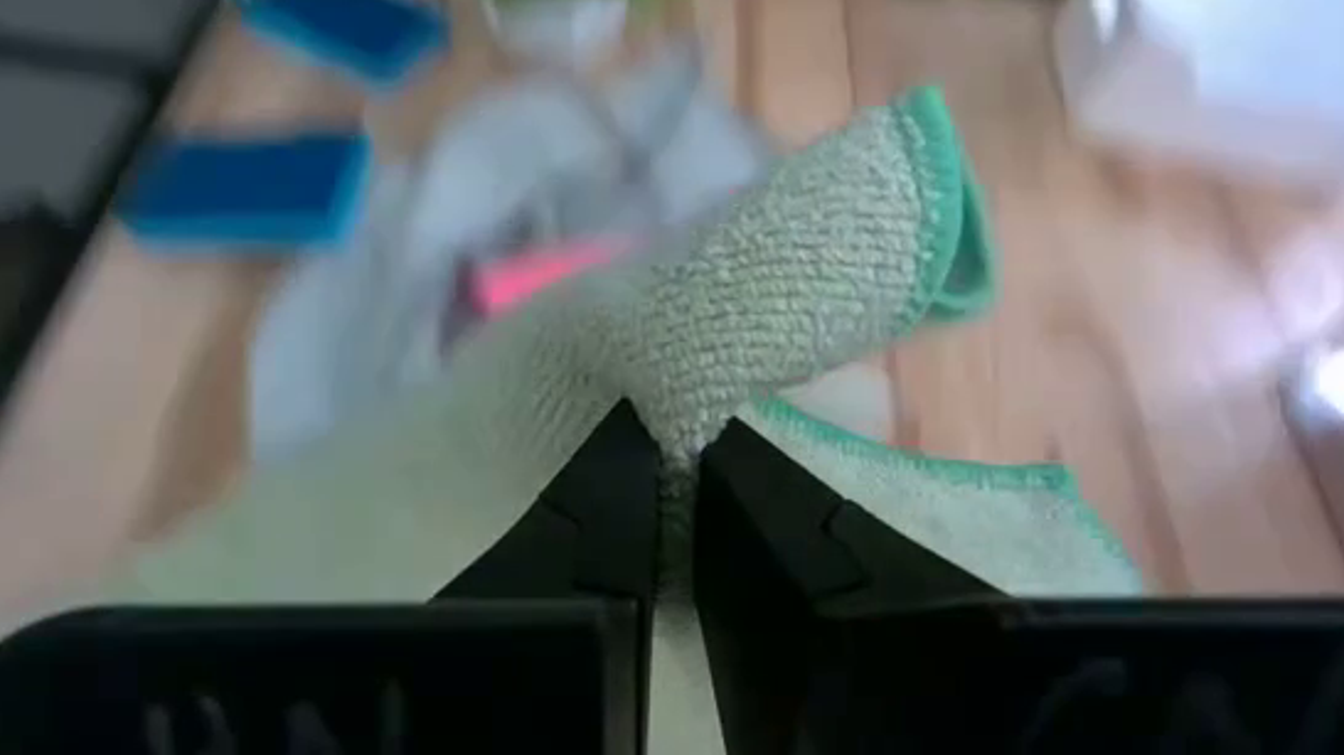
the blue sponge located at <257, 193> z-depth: 37.2 cm
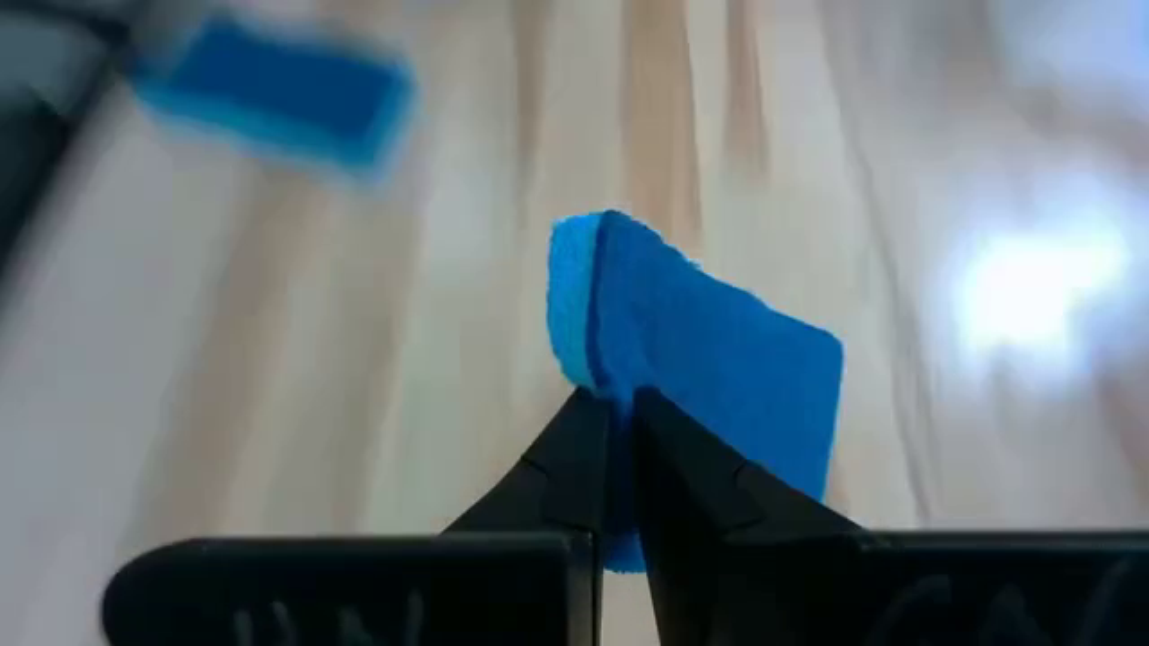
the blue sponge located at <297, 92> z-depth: 27.0 cm
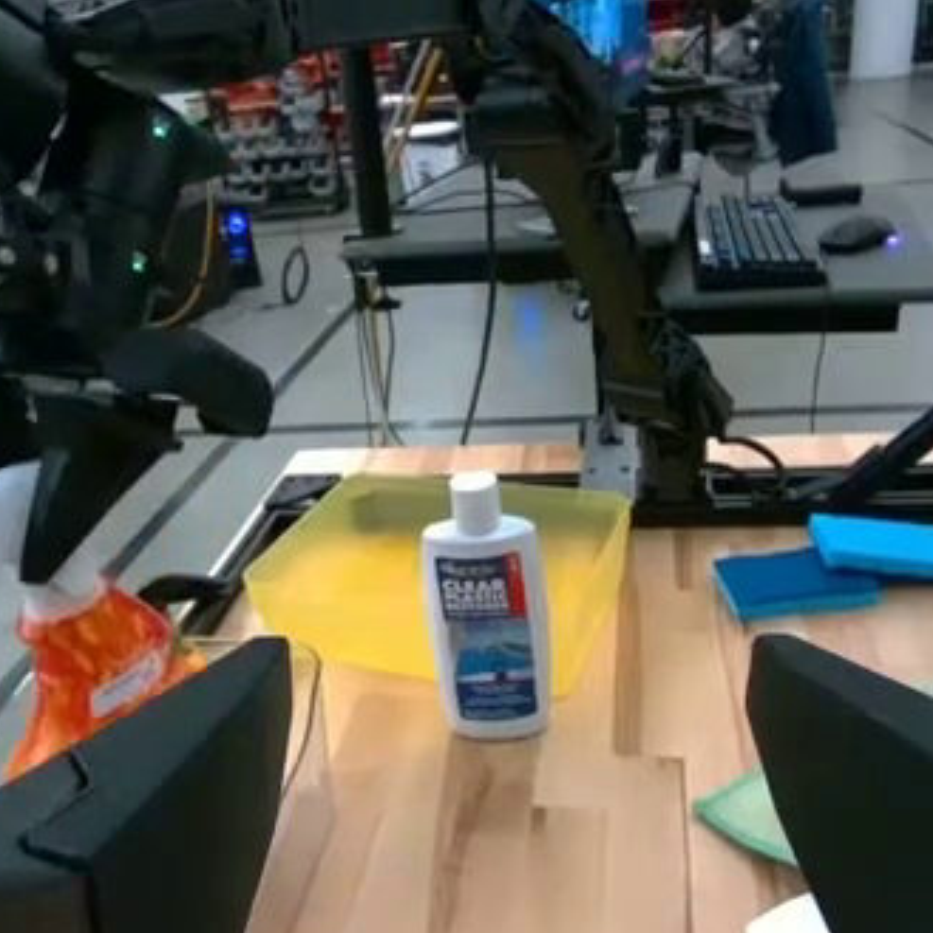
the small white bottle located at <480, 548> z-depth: 52.4 cm
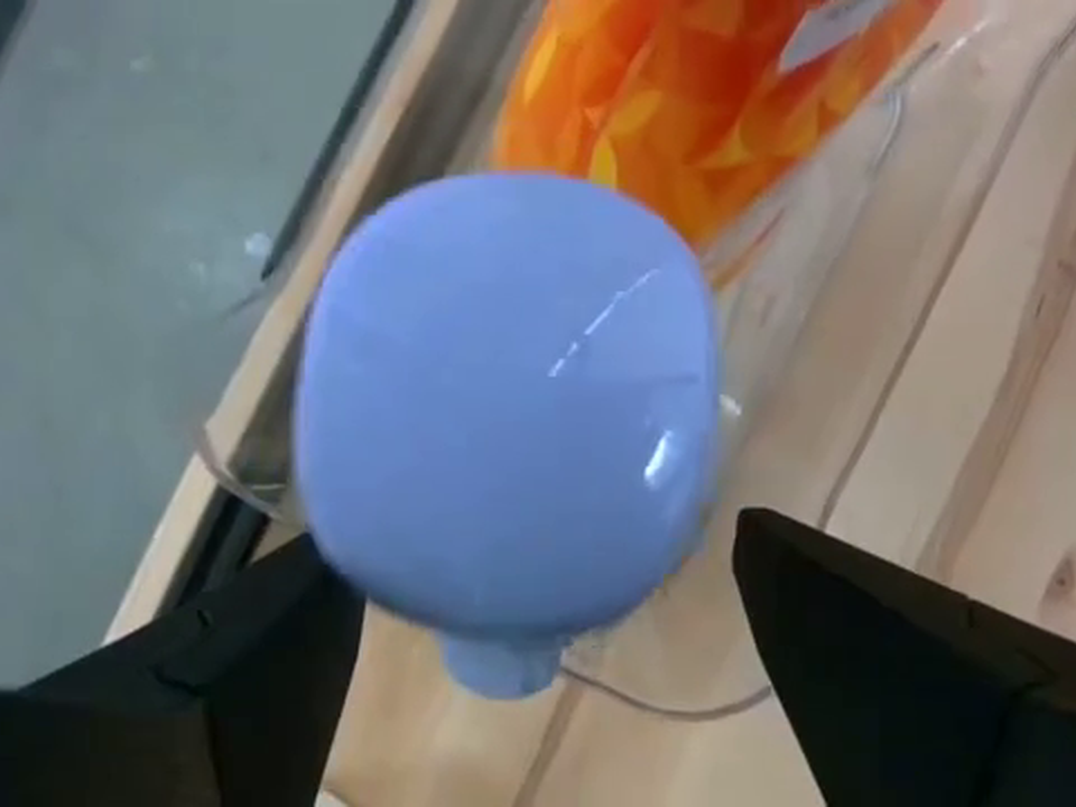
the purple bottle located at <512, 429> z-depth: 7.5 cm
